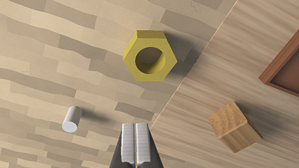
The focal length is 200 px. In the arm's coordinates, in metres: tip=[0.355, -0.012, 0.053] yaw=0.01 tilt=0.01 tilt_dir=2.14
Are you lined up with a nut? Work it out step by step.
Nut: pixel (153, 68)
Spot straight below the gripper: (134, 67)
Offset right in the picture ≈ 0.017 m
Offset up in the picture ≈ -0.006 m
Picture right, in the arm's axes = (cos(yaw), sin(yaw)) = (cos(0.01), sin(0.01)) = (1.000, 0.010)
Picture up, in the arm's axes = (-sin(yaw), cos(yaw)) = (-0.010, 1.000)
Move = offset right * picture right + offset up * picture up = 0.017 * (1.000, 0.010) + (-0.006) * (-0.010, 1.000) = (0.017, -0.006) m
Goal = tip + move = (0.355, -0.012) + (0.017, -0.006) = (0.372, -0.018) m
Length of the move = sqrt(0.017^2 + (-0.006)^2) = 0.018 m
Lined up (within 0.02 m)? 0.018 < 0.02, so yes
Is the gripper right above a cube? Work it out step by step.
Cube: pixel (234, 128)
Spot straight below the gripper: (134, 67)
Offset right in the picture ≈ 0.089 m
Offset up in the picture ≈ -0.059 m
Picture right, in the arm's axes = (cos(yaw), sin(yaw)) = (cos(0.01), sin(0.01)) = (1.000, 0.010)
Picture up, in the arm's axes = (-sin(yaw), cos(yaw)) = (-0.010, 1.000)
Move = offset right * picture right + offset up * picture up = 0.089 * (1.000, 0.010) + (-0.059) * (-0.010, 1.000) = (0.090, -0.058) m
Goal = tip + move = (0.355, -0.012) + (0.090, -0.058) = (0.445, -0.070) m
Length of the move = sqrt(0.090^2 + (-0.058)^2) = 0.107 m
Lined up (within 0.02 m)? 0.107 >= 0.02, so no
